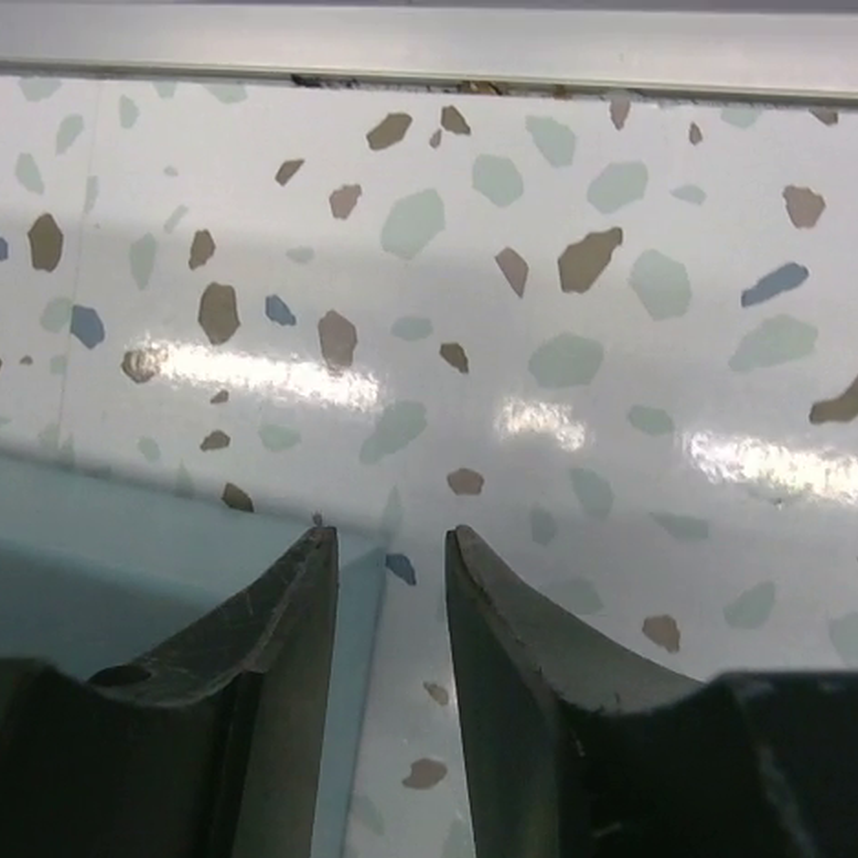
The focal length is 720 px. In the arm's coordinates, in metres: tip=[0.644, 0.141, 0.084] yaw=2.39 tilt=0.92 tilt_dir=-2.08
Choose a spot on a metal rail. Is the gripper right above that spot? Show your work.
Metal rail: at (379, 44)
Where the gripper would land: (449, 515)
Error right in the picture ≈ -0.022 m
Error up in the picture ≈ 0.139 m
Picture right, in the arm's axes = (cos(yaw), sin(yaw)) = (cos(2.39), sin(2.39)) = (-0.731, 0.683)
Picture up, in the arm's axes = (-sin(yaw), cos(yaw)) = (-0.683, -0.731)
Move = error right × picture right + error up × picture up = -0.022 × (-0.731, 0.683) + 0.139 × (-0.683, -0.731) = (-0.079, -0.117) m
New position = tip + move = (0.644, 0.141) + (-0.079, -0.117) = (0.565, 0.024) m
Length of the move = √((-0.079)² + (-0.117)²) = 0.141 m
Lined up (within 0.02 m)? 0.141 ≥ 0.02, so no
